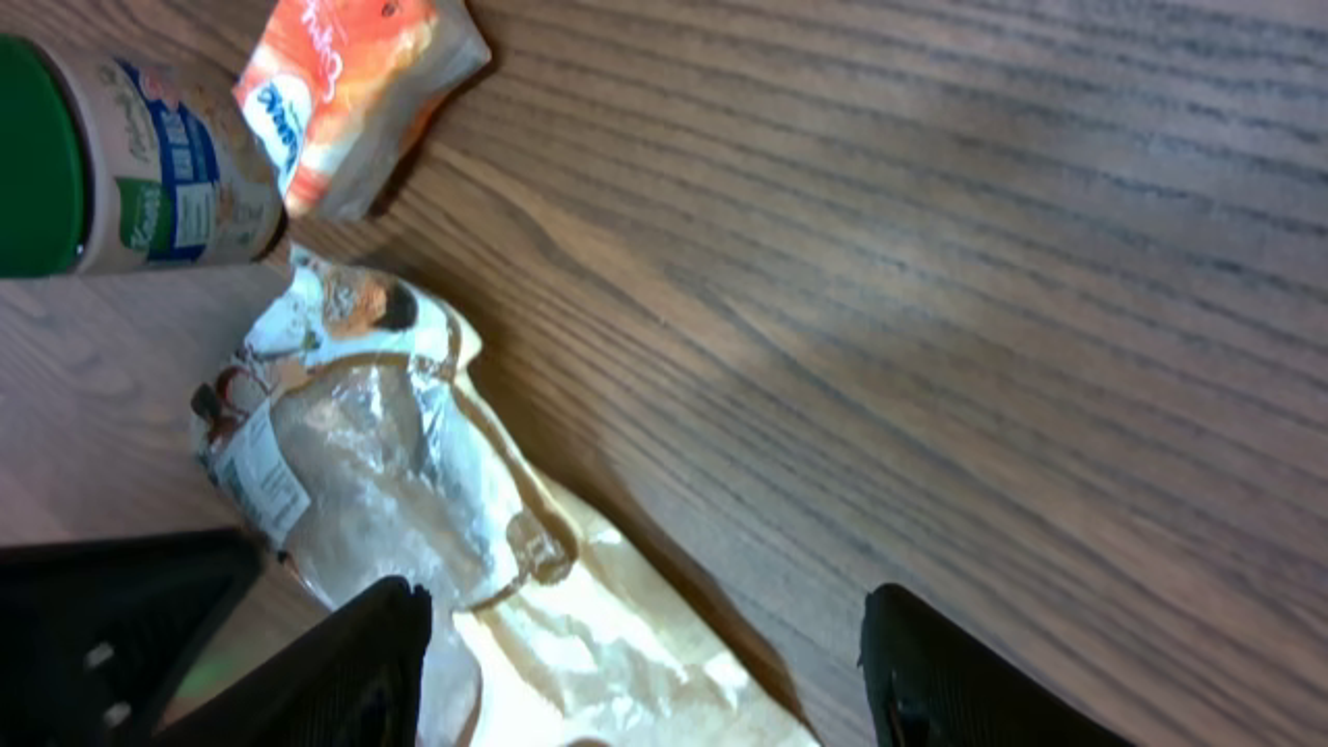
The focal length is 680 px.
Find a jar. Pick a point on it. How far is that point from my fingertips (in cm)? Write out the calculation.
Where the fingertips would meet: pixel (656, 618), depth ≈ 9.5 cm
Jar: pixel (135, 179), depth ≈ 18.6 cm
Forward = object depth - fingertip depth = 18.6 - 9.5 = 9.1 cm
Right of the fingertips ≈ -14.6 cm
Down from the fingertips ≈ -8.8 cm
Total distance = sqrt(forward^2 + right^2 + down^2) = sqrt(9.1^2 + (-14.6)^2 + (-8.8)^2) = 19.3 cm
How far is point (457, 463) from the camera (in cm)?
19.5
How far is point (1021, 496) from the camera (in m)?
0.154
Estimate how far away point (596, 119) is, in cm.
18.0
